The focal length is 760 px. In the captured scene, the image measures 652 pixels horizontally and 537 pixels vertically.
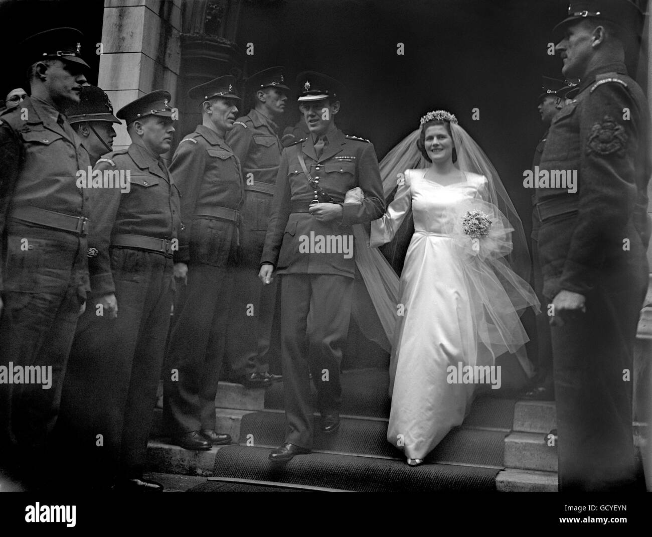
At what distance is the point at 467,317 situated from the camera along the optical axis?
4.57m

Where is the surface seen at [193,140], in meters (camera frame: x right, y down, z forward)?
(-0.88, -0.85, 5.04)

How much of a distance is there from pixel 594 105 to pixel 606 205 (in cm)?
57

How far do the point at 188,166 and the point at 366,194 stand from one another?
3.93ft

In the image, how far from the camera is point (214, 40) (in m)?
5.32

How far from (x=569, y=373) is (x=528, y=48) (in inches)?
83.9

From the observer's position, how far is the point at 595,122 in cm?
414

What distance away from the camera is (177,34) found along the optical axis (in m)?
5.45

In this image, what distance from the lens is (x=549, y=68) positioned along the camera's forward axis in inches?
191

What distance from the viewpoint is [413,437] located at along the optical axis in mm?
4465

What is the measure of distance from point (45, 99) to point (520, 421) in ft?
11.8

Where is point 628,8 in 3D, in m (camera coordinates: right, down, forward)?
(1.80, -1.54, 4.50)

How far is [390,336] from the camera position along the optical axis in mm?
4836

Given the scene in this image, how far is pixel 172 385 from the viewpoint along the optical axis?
4957 millimetres

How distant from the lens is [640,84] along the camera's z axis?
4676 millimetres

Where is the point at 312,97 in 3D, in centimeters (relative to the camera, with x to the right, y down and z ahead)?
(-9, -112, 493)

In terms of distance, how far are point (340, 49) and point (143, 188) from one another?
1.62m

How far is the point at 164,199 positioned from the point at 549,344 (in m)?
2.58
